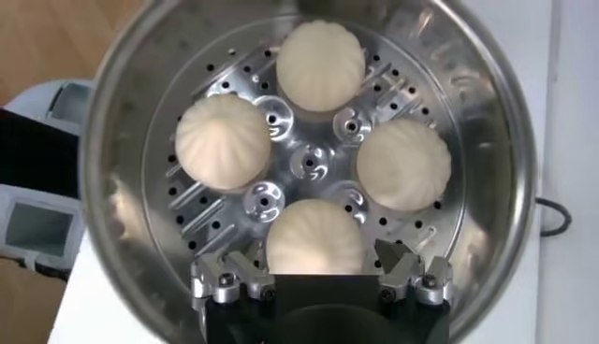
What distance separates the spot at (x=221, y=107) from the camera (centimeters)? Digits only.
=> 22.7
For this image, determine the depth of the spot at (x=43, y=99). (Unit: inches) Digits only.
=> 36.9
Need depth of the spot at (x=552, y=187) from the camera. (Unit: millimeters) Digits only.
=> 425
